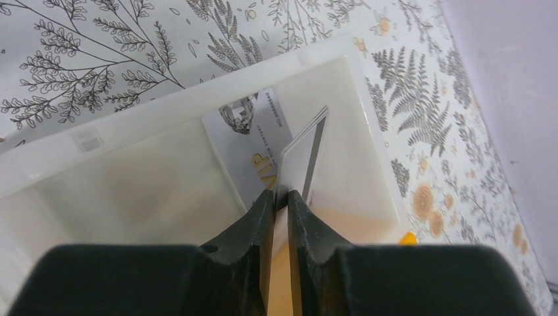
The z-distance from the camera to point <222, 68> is 7 inches.
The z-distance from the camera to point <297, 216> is 4 inches.
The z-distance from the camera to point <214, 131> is 7 inches.
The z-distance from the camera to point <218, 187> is 7 inches.
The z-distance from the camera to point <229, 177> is 7 inches.
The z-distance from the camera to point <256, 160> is 7 inches.
